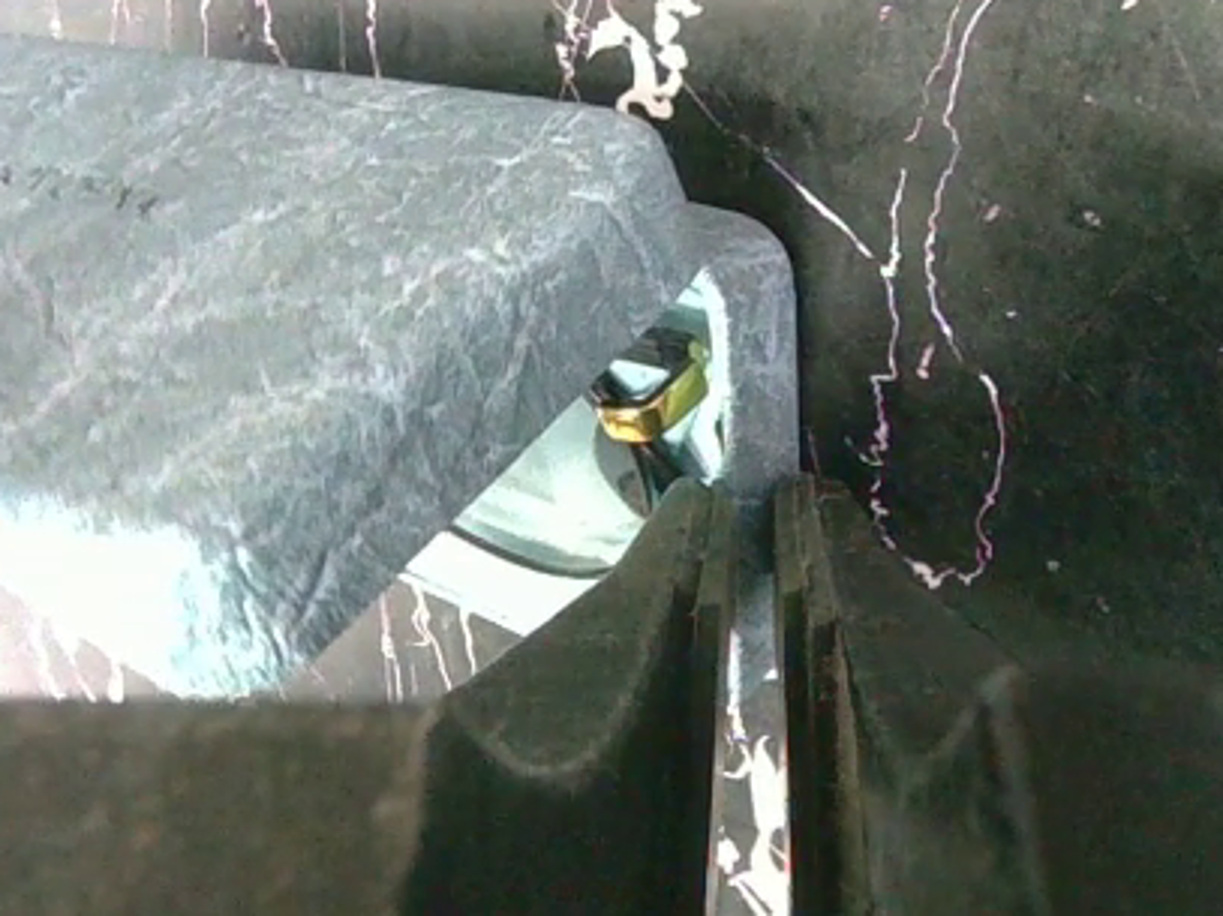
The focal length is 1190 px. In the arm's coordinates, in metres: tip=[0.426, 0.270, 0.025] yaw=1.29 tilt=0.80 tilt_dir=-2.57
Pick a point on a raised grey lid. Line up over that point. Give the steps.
Raised grey lid: at (214, 289)
Where the gripper would land: (727, 474)
Gap right in the picture ~ -0.028 m
Gap up in the picture ~ 0.032 m
Picture right, in the arm's axes = (cos(yaw), sin(yaw)) = (cos(1.29), sin(1.29)) = (0.277, 0.961)
Picture up, in the arm's axes = (-sin(yaw), cos(yaw)) = (-0.961, 0.277)
Move = gap right * picture right + gap up * picture up = -0.028 * (0.277, 0.961) + 0.032 * (-0.961, 0.277) = (-0.039, -0.018) m
Target = tip + move = (0.426, 0.270) + (-0.039, -0.018) = (0.387, 0.252) m
Distance to move = sqrt((-0.039)**2 + (-0.018)**2) = 0.043 m
Lined up before moving (within 0.02 m)? 0.043 >= 0.02, so no
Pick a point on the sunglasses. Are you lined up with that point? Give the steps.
Sunglasses: at (641, 394)
Where the gripper would land: (727, 474)
Gap right in the picture ~ -0.014 m
Gap up in the picture ~ 0.008 m
Picture right, in the arm's axes = (cos(yaw), sin(yaw)) = (cos(1.29), sin(1.29)) = (0.277, 0.961)
Picture up, in the arm's axes = (-sin(yaw), cos(yaw)) = (-0.961, 0.277)
Move = gap right * picture right + gap up * picture up = -0.014 * (0.277, 0.961) + 0.008 * (-0.961, 0.277) = (-0.012, -0.011) m
Target = tip + move = (0.426, 0.270) + (-0.012, -0.011) = (0.414, 0.259) m
Distance to move = sqrt((-0.012)**2 + (-0.011)**2) = 0.016 m
Lined up (within 0.02 m)? 0.016 < 0.02, so yes
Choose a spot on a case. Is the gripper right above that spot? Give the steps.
Case: at (761, 334)
Where the gripper would land: (727, 474)
Gap right in the picture ~ 0.006 m
Gap up in the picture ~ 0.020 m
Picture right, in the arm's axes = (cos(yaw), sin(yaw)) = (cos(1.29), sin(1.29)) = (0.277, 0.961)
Picture up, in the arm's axes = (-sin(yaw), cos(yaw)) = (-0.961, 0.277)
Move = gap right * picture right + gap up * picture up = 0.006 * (0.277, 0.961) + 0.020 * (-0.961, 0.277) = (-0.018, 0.011) m
Target = tip + move = (0.426, 0.270) + (-0.018, 0.011) = (0.408, 0.281) m
Distance to move = sqrt((-0.018)**2 + 0.011**2) = 0.021 m
Lined up (within 0.02 m)? 0.021 >= 0.02, so no
